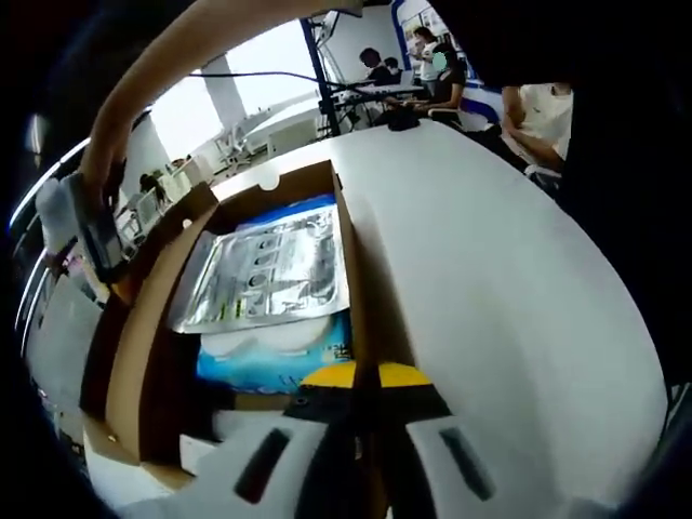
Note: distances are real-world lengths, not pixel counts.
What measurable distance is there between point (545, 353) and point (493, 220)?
0.556ft

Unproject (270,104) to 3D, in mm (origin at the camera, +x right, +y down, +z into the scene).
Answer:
(-1724, -2986, 3298)

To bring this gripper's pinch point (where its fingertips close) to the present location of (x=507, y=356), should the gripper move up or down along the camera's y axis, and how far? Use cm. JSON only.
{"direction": "down", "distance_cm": 2.4}

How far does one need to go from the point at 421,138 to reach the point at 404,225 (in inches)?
13.02

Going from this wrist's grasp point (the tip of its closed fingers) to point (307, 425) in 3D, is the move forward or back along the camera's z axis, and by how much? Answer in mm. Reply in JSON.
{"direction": "back", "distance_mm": 65}

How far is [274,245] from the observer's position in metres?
0.19

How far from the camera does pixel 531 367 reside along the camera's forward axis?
0.13 metres

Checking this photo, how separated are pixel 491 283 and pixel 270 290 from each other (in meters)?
0.19

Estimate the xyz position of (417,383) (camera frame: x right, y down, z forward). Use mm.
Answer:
(25, 54, 89)

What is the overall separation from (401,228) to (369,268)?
68 mm

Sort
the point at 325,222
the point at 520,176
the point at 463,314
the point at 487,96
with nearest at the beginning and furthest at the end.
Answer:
the point at 463,314
the point at 325,222
the point at 520,176
the point at 487,96

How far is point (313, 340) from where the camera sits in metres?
0.12

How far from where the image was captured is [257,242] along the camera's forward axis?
0.640 ft

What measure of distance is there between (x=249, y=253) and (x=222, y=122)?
499.2 cm

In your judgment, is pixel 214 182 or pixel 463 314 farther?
pixel 214 182

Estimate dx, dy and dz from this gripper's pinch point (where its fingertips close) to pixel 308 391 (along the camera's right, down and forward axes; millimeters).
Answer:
(-19, 3, -44)

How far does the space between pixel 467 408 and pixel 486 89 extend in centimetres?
223.1

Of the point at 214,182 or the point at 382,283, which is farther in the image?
the point at 214,182

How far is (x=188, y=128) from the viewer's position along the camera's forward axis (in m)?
3.11

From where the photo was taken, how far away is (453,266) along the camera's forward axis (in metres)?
0.21

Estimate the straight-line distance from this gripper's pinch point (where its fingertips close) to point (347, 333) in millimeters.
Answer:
13

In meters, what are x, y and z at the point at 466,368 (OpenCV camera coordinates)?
(0.079, 0.080, 0.146)

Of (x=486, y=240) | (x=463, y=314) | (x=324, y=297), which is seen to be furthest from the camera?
(x=486, y=240)

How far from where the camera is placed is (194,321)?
5.61 inches

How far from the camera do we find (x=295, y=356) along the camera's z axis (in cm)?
12.3

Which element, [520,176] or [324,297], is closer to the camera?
[324,297]

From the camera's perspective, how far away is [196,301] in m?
0.15
